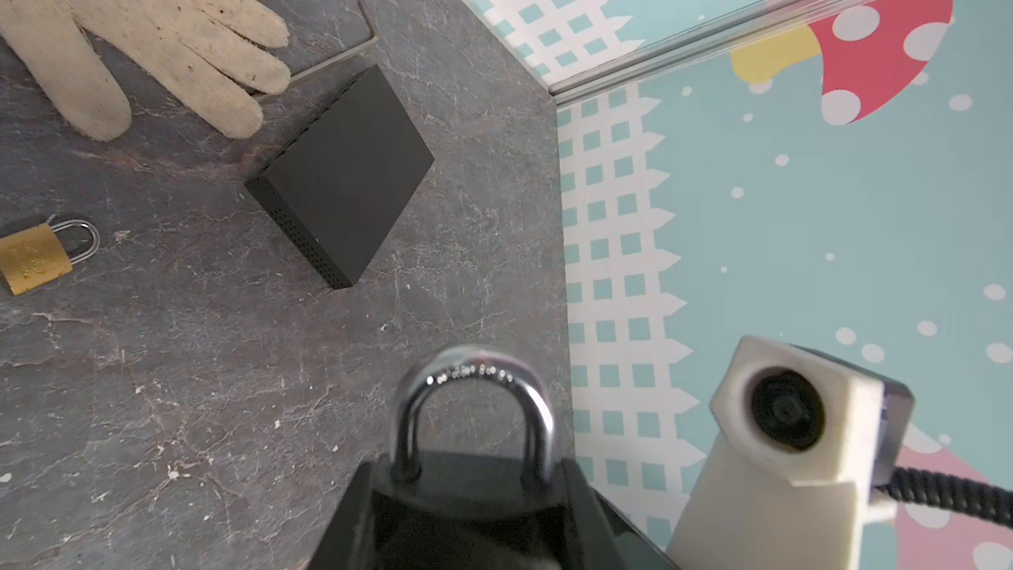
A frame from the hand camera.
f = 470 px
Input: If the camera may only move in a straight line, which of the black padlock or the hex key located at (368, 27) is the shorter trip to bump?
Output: the black padlock
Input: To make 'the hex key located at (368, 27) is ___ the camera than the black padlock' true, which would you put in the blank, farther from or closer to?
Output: farther from
